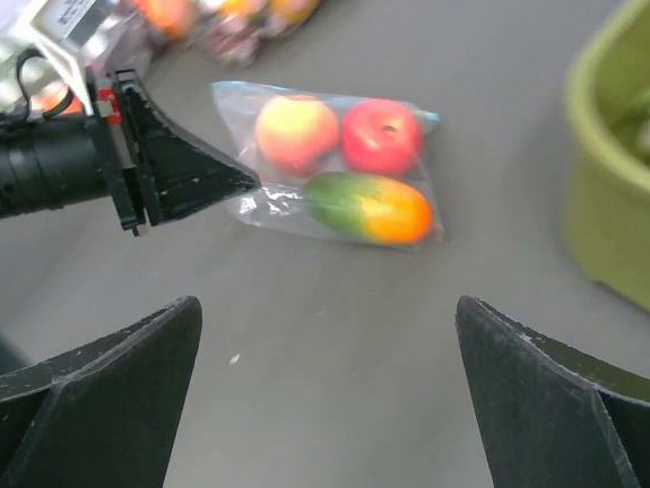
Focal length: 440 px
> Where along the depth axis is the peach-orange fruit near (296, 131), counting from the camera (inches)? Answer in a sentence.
The peach-orange fruit near (296, 131) lies at roughly 15.5in from the camera.
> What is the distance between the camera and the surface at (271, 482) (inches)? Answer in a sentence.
The surface at (271, 482) has a depth from the camera of 13.8in.
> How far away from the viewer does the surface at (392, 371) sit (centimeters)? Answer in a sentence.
Measured from the camera, the surface at (392, 371) is 36.3cm away.
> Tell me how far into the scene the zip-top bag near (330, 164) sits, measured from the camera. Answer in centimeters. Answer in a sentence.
The camera is separated from the zip-top bag near (330, 164) by 40.6cm.
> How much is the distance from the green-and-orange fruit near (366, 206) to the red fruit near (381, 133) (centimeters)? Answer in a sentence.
The straight-line distance between the green-and-orange fruit near (366, 206) and the red fruit near (381, 133) is 7.2cm.
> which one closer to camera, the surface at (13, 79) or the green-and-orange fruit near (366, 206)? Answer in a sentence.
Of the surface at (13, 79) and the green-and-orange fruit near (366, 206), the shallower in depth is the green-and-orange fruit near (366, 206).
